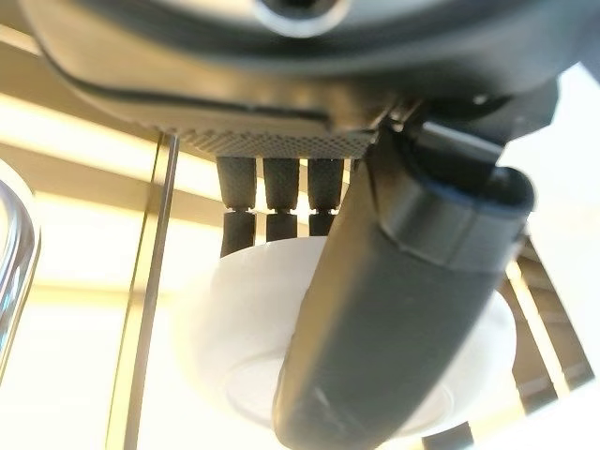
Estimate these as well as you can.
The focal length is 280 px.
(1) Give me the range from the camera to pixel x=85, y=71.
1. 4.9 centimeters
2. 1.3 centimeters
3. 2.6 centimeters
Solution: 1
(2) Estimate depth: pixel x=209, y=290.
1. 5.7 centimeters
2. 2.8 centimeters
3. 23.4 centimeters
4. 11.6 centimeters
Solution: 4
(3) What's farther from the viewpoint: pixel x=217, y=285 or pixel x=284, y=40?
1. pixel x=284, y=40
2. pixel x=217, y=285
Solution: 2
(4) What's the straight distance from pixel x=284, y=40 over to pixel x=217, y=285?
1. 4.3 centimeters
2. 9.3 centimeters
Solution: 2
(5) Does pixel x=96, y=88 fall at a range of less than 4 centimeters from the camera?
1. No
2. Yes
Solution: 1
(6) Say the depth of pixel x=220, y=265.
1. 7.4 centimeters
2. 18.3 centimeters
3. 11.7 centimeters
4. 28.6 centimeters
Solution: 3
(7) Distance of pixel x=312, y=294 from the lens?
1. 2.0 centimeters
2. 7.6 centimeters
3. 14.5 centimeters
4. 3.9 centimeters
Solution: 2
